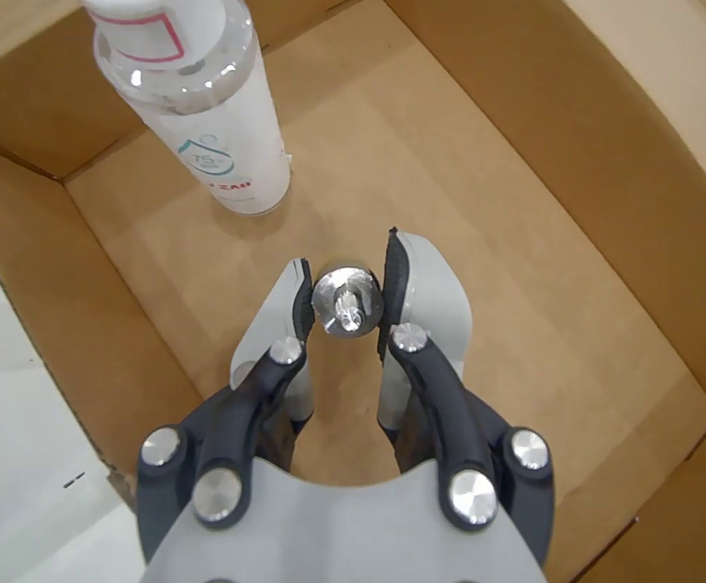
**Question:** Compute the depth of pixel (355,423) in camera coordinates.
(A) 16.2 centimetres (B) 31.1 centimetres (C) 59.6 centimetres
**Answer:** (A)

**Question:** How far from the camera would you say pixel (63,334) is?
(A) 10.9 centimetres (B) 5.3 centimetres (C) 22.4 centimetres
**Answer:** (A)

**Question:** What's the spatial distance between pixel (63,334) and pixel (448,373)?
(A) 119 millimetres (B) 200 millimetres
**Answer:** (A)

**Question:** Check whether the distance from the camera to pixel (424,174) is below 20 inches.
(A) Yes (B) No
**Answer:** (A)

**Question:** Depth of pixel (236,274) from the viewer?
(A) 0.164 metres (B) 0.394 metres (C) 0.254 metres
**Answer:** (A)

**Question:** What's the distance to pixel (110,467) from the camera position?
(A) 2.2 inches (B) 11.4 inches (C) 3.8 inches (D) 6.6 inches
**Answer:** (C)

